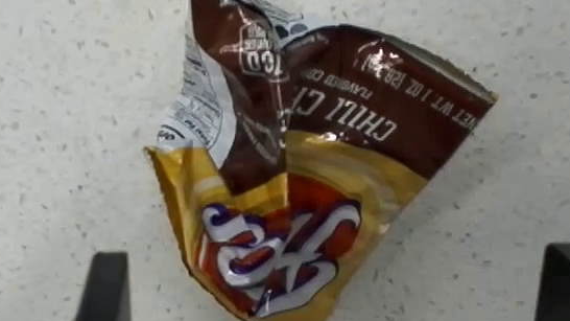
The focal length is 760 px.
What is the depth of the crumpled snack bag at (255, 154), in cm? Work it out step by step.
Physical size ≈ 9.2 cm
Edge pixels: (181, 253), (351, 26)
Size in the image = √((351 - 181)² + (253 - 26)²) = 284 px
Depth = focal length · physical size / size in the image = 760 · 9.2 / 284 = 24.6 cm
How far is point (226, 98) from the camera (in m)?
0.259
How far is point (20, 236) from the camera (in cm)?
32.3
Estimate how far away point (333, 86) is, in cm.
25.4
